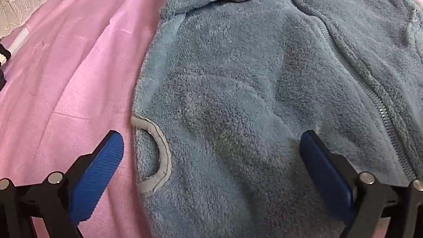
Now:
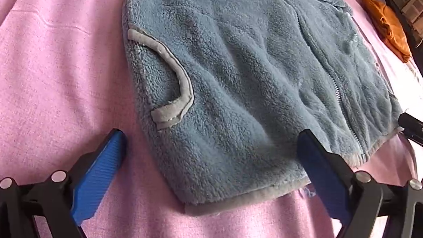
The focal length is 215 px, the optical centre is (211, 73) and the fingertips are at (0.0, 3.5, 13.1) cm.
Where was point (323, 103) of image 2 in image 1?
[355, 143]
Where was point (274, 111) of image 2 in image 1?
[260, 177]
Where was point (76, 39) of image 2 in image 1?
[103, 126]
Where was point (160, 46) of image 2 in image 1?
[151, 127]
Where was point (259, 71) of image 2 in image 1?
[242, 133]
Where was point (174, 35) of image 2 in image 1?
[167, 110]
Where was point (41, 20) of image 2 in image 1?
[77, 118]
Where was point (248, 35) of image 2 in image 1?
[248, 85]
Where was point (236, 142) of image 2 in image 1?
[203, 214]
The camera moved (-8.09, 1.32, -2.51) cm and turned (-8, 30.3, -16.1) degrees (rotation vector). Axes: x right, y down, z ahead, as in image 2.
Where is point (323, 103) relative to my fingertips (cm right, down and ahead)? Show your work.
Same point in image 1: (355, 143)
Lens distortion: noticeable, but triangulation still works here
Corrected for the turn = (355, 143) rotated by (8, -30.3, 16.1) degrees = (207, 119)
Shift in x = 207 − 323 = -116 px
Pixels from centre = 207 − 211 = -4 px
Depth = (focal length × move right − pixels from centre × move ahead) ÷ shift = (215 × (-8.09) − (-4) × (-2.51)) ÷ (-116) = (-1739.35 − 10.04) ÷ (-116) = -1749.39 ÷ (-116) = 15.1 cm
Right of the camera ≈ 8.8 cm
Down from the camera ≈ 2.4 cm
From the fingertips = (right, down, depth) − fingertips = (8.8, 2.4, 15.1) − (0.0, 3.5, 13.1) = (8.8, -1.1, 2.0) cm
Would the fingertips close on that exact spot? no
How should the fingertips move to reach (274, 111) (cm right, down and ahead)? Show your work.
Same point in image 1: (260, 177)
Lens distortion: noticeable, but triangulation still works here
Corrected for the turn = (260, 177) rotated by (8, -30.3, 16.1) degrees = (118, 139)
Shift in x = 118 − 274 = -156 px
Pixels from centre = 118 − 211 = -93 px
Depth = (focal length × move right − pixels from centre × move ahead) ÷ shift = (215 × (-8.09) − (-93) × (-2.51)) ÷ (-156) = (-1739.35 − 233.43) ÷ (-156) = -1972.78 ÷ (-156) = 12.6 cm
Right of the camera = (x − centre x) × depth ÷ focal length = (274 − 211) × 12.6 ÷ 215 = 3.7 cm
Down from the camera = (y − centre y) × depth ÷ focal length = (111 − 73) × 12.6 ÷ 215 = 2.2 cm
From the fingertips = (right, down, depth) − fingertips = (3.7, 2.2, 12.6) − (0.0, 3.5, 13.1) = (3.7, -1.3, -0.5) cm
Would the fingertips close on that exact spot? maybe
